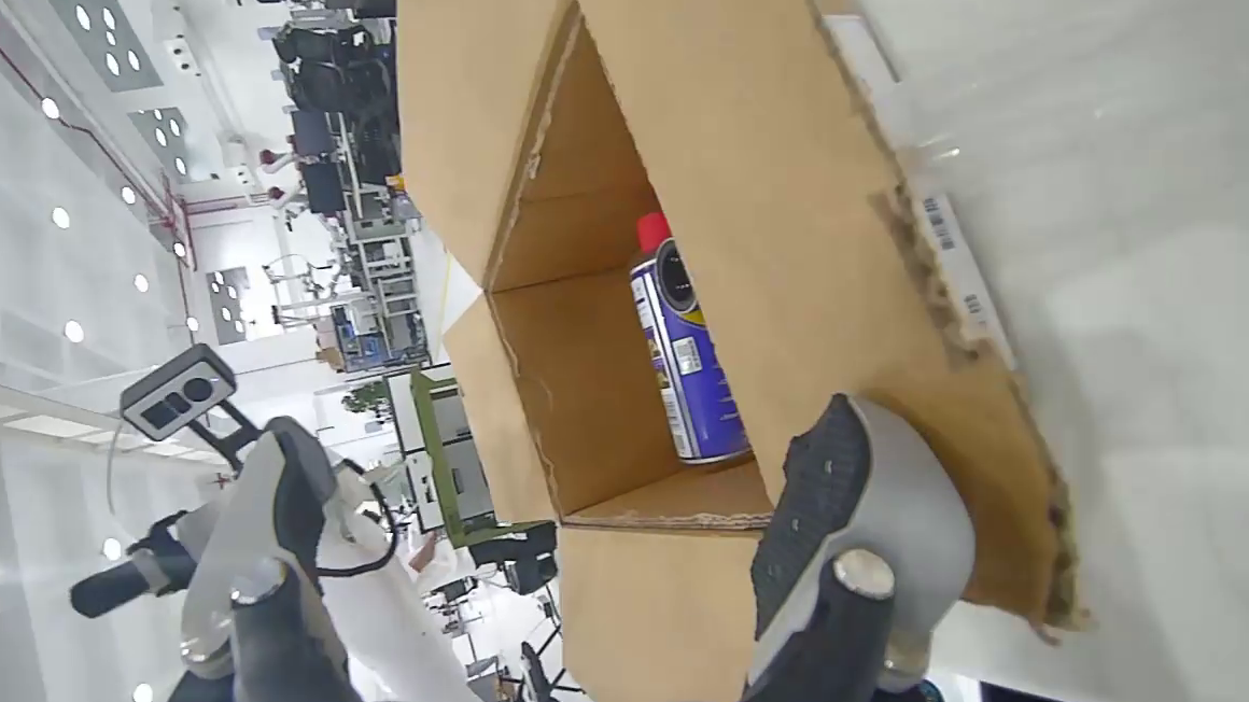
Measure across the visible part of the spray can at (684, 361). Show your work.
Physical span ≈ 19.4 cm
Edges: (638, 224), (718, 462)
Span in pixels = √((718 − 638)² + (462 − 224)²) = 251 px
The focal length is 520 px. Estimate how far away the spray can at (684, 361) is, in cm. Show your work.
Distance = focal length × physical span ÷ span in pixels = 520 × 19.4 ÷ 251 = 40.2 cm
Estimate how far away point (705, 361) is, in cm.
37.5
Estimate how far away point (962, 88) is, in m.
0.22
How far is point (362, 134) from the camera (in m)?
4.65
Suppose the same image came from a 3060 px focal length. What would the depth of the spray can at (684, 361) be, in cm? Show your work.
Distance = focal length × physical span ÷ span in pixels = 3060 × 19.4 ÷ 251 = 236.5 cm
